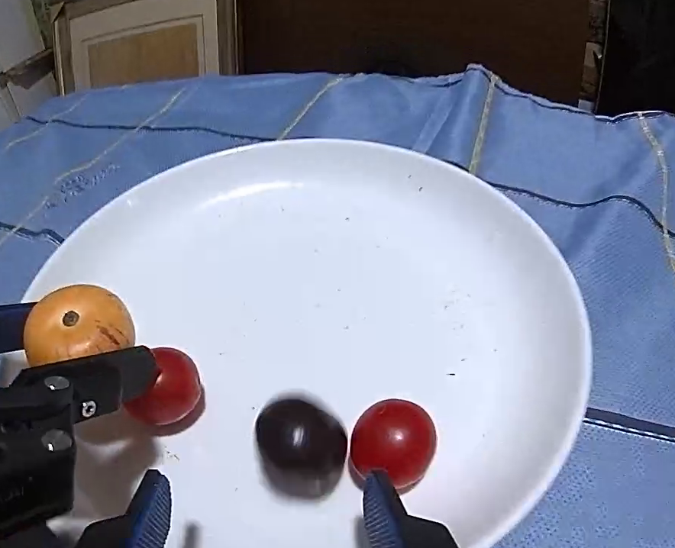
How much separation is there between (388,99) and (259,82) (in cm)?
13.5

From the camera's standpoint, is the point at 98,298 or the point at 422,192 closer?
the point at 98,298

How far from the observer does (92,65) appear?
1180 mm

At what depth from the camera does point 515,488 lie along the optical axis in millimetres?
128

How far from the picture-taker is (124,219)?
0.248 metres

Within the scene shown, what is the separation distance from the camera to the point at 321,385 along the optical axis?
0.188m

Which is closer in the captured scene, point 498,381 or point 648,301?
point 498,381

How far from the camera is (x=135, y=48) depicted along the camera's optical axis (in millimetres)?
1130

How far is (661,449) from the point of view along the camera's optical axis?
0.164m

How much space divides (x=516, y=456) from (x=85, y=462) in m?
0.164

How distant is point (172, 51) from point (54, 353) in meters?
1.215

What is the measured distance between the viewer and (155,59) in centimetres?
113.4

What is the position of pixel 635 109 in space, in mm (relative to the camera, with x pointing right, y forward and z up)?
(673, 858, 398)

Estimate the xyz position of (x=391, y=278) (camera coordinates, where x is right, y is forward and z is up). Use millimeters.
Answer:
(27, 233, -2)

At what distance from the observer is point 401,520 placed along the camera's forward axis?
9.0cm

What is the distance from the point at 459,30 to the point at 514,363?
39.92 inches

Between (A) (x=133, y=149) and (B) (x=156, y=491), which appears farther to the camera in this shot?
(A) (x=133, y=149)
